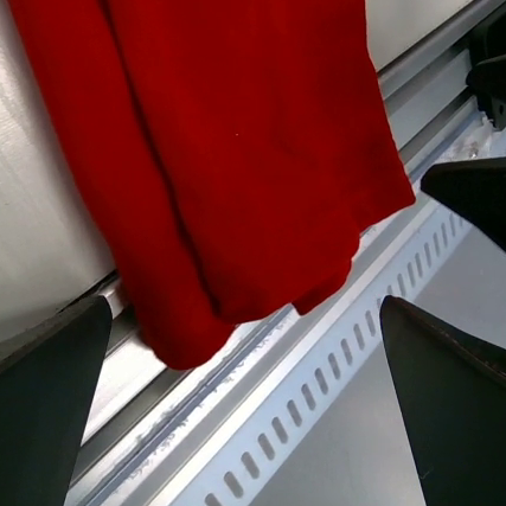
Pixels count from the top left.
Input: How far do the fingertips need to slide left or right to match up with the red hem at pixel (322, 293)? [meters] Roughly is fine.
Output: right 0.03 m
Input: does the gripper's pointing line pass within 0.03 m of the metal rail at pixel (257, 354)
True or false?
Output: false
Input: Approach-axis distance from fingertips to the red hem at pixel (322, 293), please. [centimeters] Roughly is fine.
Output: 3 cm
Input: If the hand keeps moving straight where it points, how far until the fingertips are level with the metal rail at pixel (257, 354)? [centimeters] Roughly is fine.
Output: 1 cm
